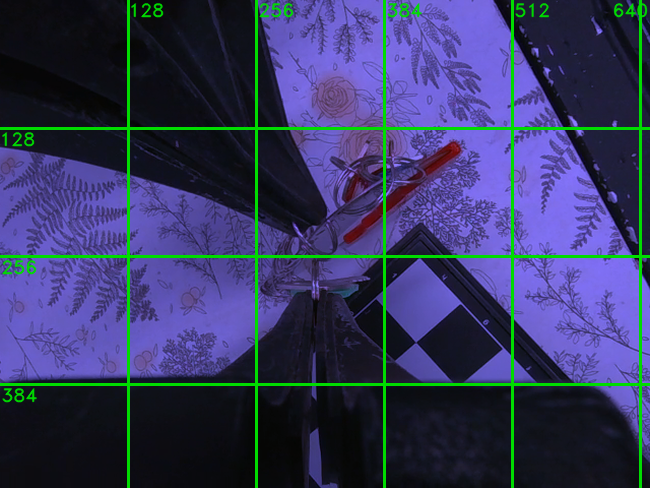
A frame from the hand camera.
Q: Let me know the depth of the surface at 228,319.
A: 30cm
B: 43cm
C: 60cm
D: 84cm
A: A
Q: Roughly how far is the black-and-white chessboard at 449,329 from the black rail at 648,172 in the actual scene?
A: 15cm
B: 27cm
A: A
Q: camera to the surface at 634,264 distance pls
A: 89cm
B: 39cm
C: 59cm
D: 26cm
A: D
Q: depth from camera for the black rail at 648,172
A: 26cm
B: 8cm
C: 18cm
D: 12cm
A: A
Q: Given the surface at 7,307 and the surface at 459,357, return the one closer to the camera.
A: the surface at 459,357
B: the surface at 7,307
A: A
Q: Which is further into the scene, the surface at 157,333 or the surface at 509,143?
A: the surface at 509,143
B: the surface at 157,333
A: B
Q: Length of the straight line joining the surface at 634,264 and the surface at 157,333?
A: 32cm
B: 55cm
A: A
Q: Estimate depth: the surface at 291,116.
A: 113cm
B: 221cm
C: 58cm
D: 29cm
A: D
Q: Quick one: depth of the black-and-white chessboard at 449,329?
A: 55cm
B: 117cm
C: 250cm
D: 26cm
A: D
